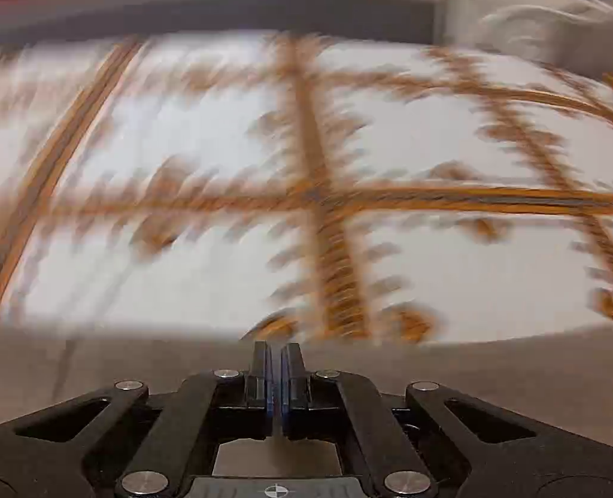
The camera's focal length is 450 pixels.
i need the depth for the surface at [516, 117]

about 15.6 inches

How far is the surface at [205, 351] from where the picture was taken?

about 7.4 inches

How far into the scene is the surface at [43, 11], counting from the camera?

about 33.9 inches

